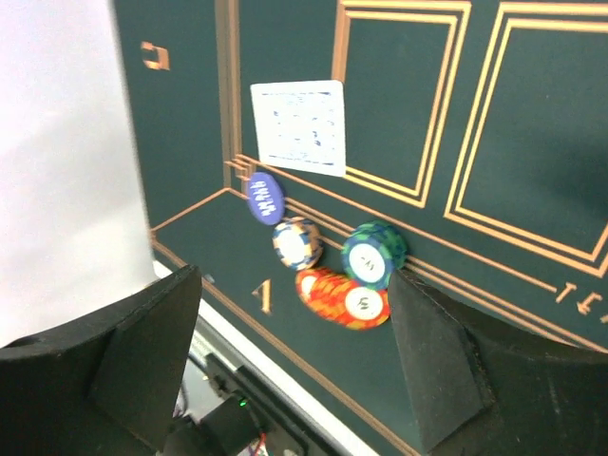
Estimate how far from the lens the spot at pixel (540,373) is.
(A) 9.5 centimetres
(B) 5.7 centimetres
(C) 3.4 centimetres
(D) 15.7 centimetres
B
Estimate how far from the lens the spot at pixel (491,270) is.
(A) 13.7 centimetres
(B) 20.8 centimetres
B
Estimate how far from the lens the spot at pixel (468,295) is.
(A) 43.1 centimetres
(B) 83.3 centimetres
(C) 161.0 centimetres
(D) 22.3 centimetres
D
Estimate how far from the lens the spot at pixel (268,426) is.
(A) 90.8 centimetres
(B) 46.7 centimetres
B
